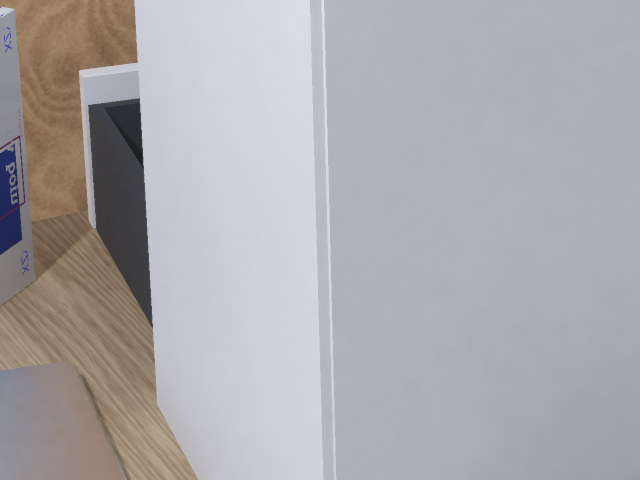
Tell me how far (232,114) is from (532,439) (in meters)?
0.198

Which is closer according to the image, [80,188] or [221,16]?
[221,16]

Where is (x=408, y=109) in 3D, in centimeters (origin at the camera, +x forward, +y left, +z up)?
(104.8, -3.5, 5.2)

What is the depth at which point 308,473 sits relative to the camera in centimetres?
113.2

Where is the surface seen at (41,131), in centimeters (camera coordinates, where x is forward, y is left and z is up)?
(181.0, 19.2, 7.5)

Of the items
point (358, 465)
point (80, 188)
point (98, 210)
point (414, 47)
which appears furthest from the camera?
point (80, 188)

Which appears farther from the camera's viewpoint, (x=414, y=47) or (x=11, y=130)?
(x=11, y=130)

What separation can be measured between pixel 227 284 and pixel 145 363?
0.264 m

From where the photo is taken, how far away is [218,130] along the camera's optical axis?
1202 millimetres

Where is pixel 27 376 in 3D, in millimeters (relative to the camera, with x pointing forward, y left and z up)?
(1446, 161, -75)

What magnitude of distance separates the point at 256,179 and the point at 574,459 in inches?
7.26

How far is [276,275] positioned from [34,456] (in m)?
0.278

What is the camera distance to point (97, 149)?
1.589m

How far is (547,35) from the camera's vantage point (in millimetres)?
1054

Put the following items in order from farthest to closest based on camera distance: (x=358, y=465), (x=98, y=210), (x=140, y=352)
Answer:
(x=98, y=210) > (x=140, y=352) > (x=358, y=465)

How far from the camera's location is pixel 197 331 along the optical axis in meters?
1.309

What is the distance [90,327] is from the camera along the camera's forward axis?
1.528 m

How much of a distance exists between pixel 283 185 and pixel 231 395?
18.4cm

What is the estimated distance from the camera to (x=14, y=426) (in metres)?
1.393

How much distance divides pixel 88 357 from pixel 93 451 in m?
0.135

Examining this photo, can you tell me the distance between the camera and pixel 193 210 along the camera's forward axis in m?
1.278

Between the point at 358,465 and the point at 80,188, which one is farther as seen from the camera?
the point at 80,188

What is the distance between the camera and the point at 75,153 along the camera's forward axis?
1.828 m
